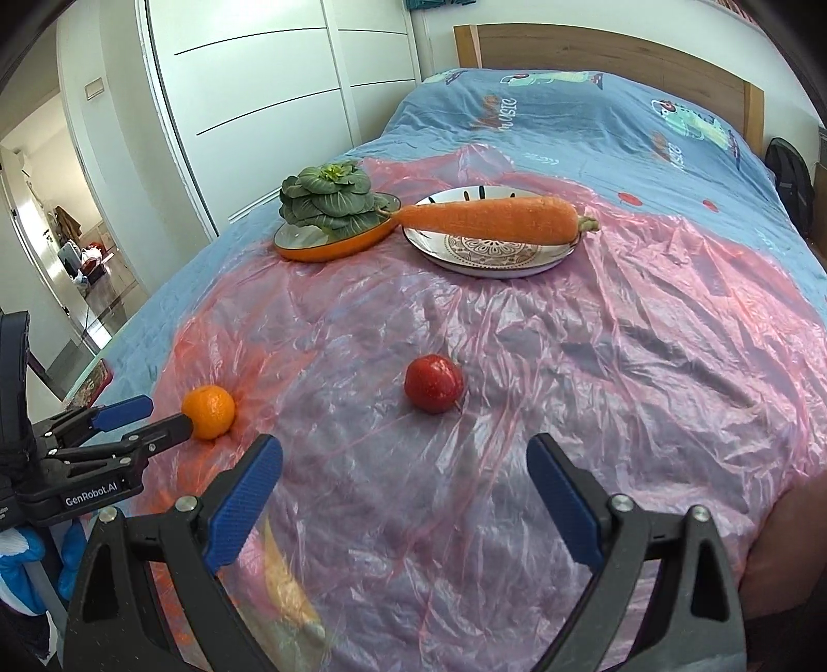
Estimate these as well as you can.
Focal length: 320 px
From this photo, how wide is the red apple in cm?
about 3.5 cm

